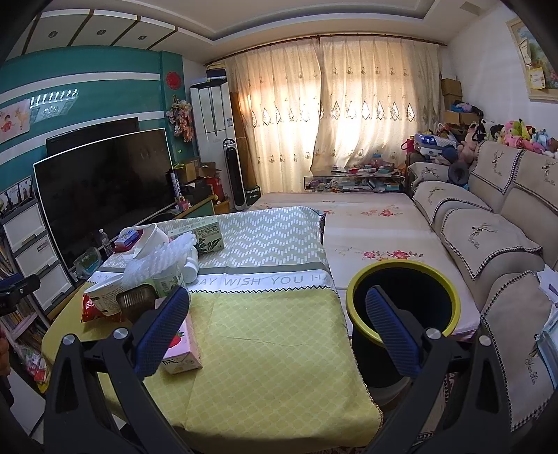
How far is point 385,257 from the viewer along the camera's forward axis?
119.6 cm

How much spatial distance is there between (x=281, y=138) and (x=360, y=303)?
8.920ft

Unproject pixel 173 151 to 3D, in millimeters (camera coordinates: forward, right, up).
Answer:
(2245, -1238, 918)

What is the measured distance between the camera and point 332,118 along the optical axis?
246.2cm

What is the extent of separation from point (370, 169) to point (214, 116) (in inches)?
81.18

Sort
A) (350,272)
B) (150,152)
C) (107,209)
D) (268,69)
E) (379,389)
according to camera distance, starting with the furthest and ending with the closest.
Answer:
(268,69) → (150,152) → (107,209) → (350,272) → (379,389)

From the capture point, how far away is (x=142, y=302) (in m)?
0.255

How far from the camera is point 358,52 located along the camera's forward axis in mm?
1891

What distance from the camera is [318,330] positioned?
25.4cm

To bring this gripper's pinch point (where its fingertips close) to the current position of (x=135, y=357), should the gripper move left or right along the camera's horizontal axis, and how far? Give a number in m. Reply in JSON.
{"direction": "left", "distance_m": 0.053}

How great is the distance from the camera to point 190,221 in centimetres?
59.7

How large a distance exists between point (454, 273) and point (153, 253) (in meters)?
1.373

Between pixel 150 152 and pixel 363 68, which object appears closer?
pixel 150 152

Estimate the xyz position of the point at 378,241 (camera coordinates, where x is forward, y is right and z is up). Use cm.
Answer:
(137.9, 70.6, -8.8)

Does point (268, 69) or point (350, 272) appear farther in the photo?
point (268, 69)

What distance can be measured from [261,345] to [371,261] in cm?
110.1

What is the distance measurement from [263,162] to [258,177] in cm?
23.6

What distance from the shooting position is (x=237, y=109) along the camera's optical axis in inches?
103.94

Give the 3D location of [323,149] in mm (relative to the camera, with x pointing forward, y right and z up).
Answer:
(2688, 622, 1046)

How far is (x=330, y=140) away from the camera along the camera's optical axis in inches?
102.75

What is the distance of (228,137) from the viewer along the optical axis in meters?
2.525

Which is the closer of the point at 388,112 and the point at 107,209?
the point at 107,209

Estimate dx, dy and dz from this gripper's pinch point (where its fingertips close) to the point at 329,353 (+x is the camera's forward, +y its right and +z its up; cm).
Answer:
(9.0, 6.1, -11.2)

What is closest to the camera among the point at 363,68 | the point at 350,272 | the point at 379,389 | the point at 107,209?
the point at 379,389

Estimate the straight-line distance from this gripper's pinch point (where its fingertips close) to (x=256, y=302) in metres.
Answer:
0.205

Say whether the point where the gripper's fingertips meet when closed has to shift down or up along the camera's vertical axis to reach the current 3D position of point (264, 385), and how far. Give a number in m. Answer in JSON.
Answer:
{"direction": "down", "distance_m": 0.137}

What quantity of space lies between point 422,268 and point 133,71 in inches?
109.94
